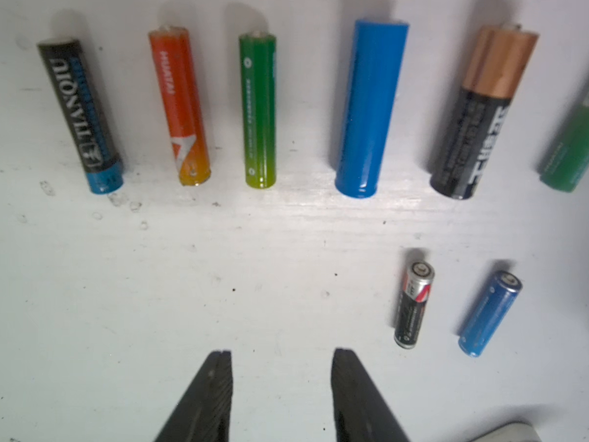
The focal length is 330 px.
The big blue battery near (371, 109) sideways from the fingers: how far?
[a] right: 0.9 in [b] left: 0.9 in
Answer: [a] right: 0.9 in
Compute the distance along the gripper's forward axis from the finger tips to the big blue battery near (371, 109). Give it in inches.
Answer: 1.1 in
